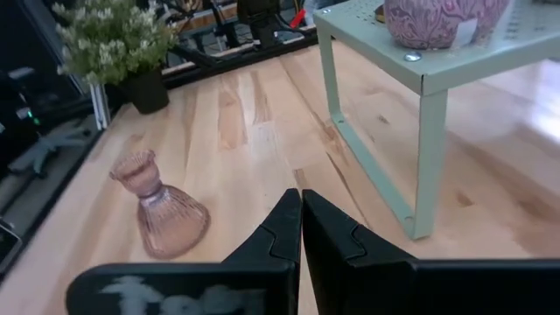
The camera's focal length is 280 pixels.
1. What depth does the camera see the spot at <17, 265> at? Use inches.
It's 11.9in away.
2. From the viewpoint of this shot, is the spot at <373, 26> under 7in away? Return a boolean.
false
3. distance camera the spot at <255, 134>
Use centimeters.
About 40.2cm from the camera.
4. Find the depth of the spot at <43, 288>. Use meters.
Estimated at 0.270m.
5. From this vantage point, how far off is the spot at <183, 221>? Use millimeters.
I'd say 251mm.
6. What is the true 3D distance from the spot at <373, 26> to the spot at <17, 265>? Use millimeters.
Looks like 421mm.
